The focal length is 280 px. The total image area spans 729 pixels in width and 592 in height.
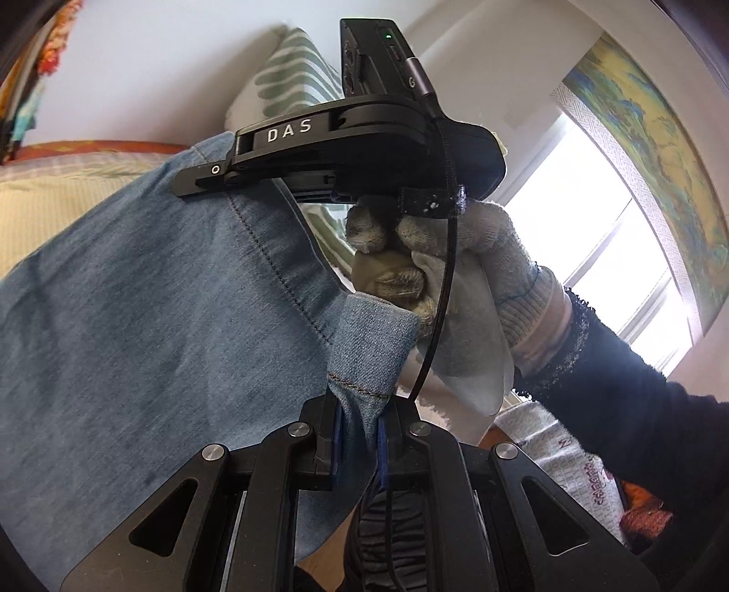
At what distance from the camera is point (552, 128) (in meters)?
1.067

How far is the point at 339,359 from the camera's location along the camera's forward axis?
3.81 inches

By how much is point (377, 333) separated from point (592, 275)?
2.111 metres

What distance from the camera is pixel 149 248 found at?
0.420ft

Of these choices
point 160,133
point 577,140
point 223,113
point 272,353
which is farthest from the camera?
point 577,140

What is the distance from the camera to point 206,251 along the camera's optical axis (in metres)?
0.135

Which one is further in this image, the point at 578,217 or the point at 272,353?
the point at 578,217

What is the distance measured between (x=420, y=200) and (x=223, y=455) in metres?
0.117

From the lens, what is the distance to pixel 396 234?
132mm

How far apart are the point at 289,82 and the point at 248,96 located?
3.81 inches

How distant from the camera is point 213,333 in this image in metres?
0.126

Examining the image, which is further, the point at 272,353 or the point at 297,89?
the point at 297,89

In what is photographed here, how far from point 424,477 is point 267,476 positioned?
4.2 centimetres

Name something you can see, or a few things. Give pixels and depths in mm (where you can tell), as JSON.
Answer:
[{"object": "dark sleeve", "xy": [638, 410]}, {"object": "denim pants", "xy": [150, 282], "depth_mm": 124}]

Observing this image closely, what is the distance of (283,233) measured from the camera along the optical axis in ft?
0.454

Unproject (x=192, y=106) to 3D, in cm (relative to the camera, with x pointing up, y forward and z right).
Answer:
(44.3, 44.7, -38.8)

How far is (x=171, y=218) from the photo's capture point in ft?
0.441

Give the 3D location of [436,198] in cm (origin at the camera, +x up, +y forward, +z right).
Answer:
(4.1, 10.7, 3.1)
